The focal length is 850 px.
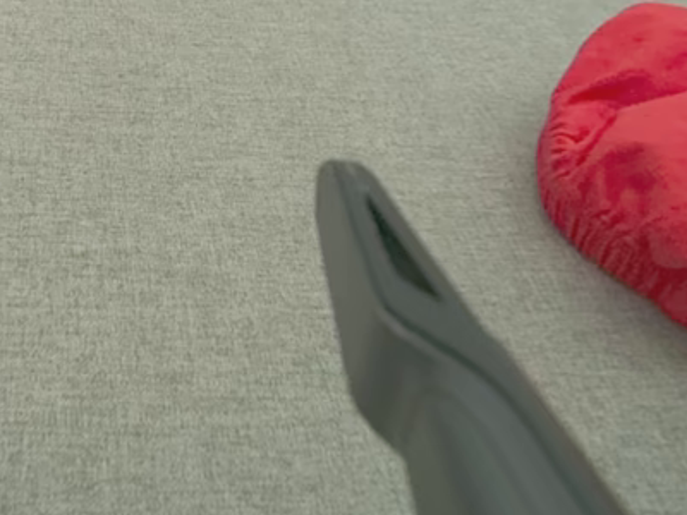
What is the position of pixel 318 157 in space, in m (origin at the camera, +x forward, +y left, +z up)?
(0.274, 0.007, 0.033)

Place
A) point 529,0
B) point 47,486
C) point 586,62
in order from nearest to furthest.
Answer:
point 47,486
point 586,62
point 529,0

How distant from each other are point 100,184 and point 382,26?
0.154m

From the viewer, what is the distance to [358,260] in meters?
0.093

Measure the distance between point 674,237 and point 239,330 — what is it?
4.43 inches

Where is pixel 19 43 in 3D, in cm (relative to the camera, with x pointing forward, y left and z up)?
(27.7, 11.2, 7.6)

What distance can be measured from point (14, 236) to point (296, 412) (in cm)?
8.7

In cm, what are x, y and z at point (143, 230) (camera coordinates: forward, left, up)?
(23.2, 5.5, 0.7)

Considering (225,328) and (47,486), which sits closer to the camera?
(47,486)

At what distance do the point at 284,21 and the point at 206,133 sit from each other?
8.6 centimetres

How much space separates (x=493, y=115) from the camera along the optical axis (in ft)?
1.031

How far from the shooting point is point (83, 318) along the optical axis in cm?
20.8

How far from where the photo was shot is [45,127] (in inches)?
9.85

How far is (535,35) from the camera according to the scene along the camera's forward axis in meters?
0.368

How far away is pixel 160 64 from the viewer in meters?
0.289

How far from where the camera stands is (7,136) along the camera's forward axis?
242mm

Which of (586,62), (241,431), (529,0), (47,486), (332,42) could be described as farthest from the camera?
(529,0)

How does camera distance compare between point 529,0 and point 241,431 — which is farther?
point 529,0

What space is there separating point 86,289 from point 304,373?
0.193 ft

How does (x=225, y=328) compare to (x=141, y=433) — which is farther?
(x=225, y=328)

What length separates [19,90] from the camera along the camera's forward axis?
259 mm

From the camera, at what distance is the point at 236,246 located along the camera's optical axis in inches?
9.39

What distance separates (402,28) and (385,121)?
2.74 inches
